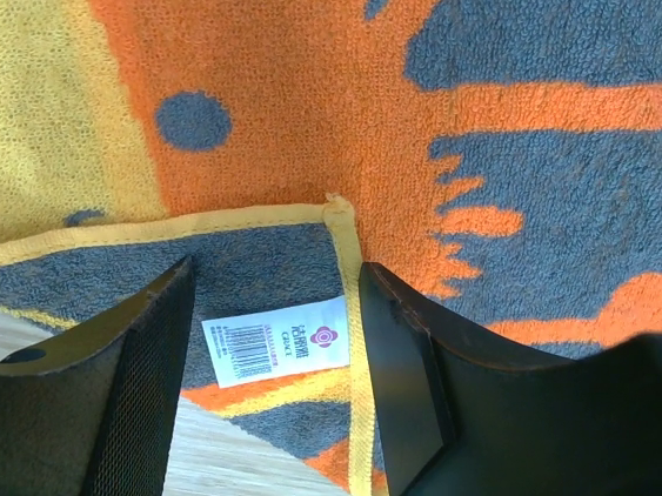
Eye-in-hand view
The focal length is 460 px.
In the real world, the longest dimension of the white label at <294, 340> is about 49 mm.
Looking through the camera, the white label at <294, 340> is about 162 mm away.
